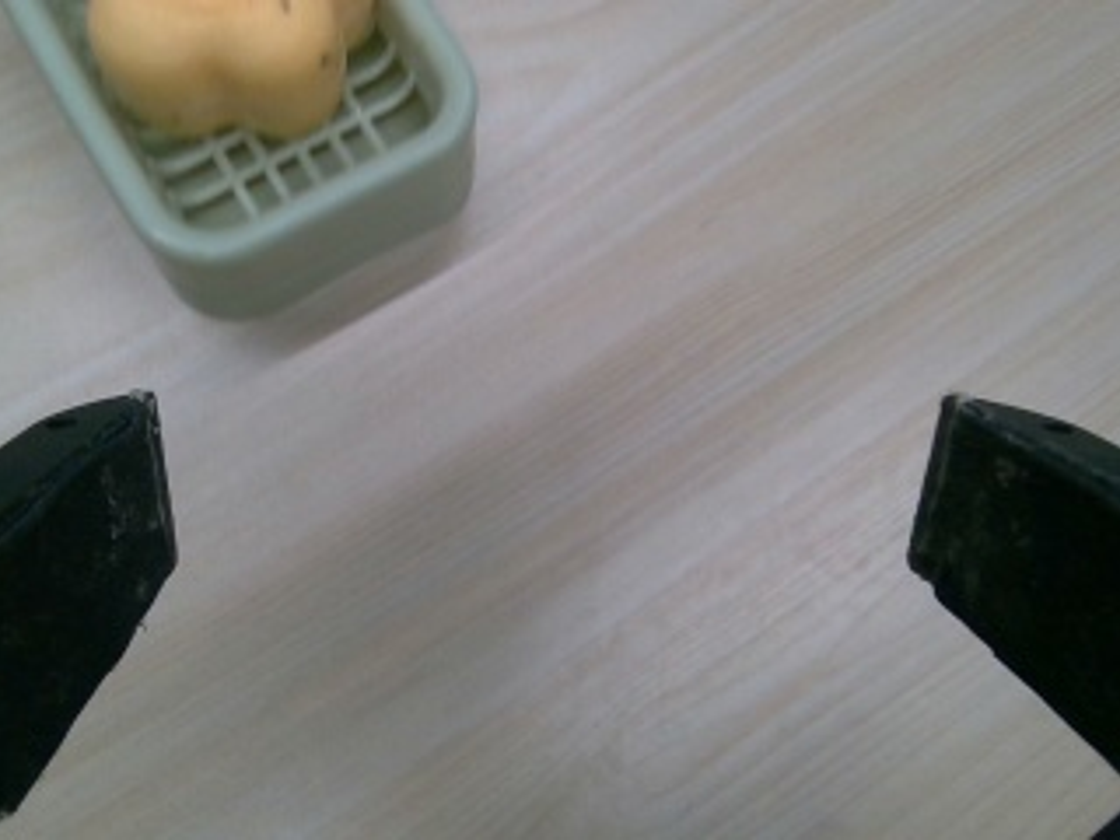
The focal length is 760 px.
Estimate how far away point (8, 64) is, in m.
0.201
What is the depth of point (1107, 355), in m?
0.217
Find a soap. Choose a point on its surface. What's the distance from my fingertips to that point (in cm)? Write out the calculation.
Where the fingertips would meet: pixel (558, 433), depth: about 11.2 cm
Soap: pixel (222, 57), depth: about 15.3 cm
Ahead = object depth - fingertip depth = 15.3 - 11.2 = 4.1 cm
Right of the fingertips: about -6.4 cm
Down from the fingertips: about -7.6 cm
Total distance = sqrt(ahead^2 + right^2 + down^2) = sqrt(4.1^2 + (-6.4)^2 + (-7.6)^2) = 10.7 cm
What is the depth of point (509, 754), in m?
0.178
